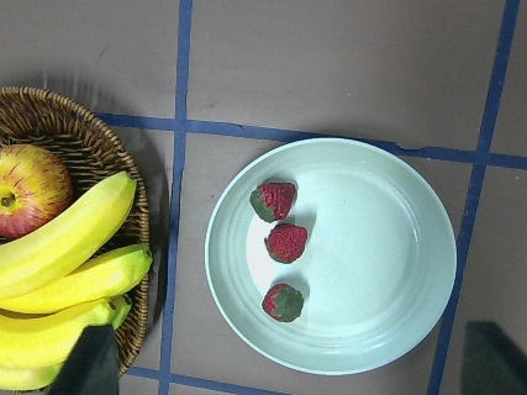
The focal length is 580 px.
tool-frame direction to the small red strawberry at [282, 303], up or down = Down.
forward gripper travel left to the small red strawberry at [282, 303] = 28.6 centimeters.
